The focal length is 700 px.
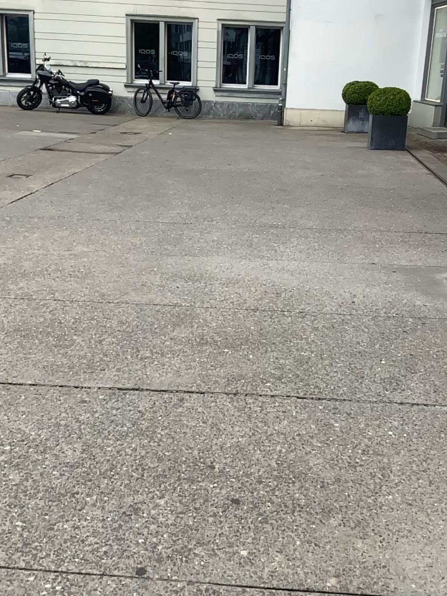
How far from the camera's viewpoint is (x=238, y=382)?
319cm

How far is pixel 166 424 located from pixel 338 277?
7.08 feet

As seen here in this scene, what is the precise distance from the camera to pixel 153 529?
2.21m

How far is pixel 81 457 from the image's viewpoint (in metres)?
2.57

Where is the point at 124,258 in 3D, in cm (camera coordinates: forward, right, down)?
(490, -70, -28)

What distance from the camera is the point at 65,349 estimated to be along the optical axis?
3.49 meters

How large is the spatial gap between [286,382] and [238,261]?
6.04ft

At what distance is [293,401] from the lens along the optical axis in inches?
118

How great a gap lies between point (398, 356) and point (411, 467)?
103cm

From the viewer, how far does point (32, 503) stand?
232 cm

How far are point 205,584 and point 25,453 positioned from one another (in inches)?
36.4

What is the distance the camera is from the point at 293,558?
81.9 inches

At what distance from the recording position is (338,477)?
8.09 feet

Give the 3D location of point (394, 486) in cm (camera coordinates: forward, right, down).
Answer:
(241, 59, 65)

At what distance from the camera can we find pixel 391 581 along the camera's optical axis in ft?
6.52

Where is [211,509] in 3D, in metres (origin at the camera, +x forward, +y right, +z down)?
(2.30, -0.04, 0.68)
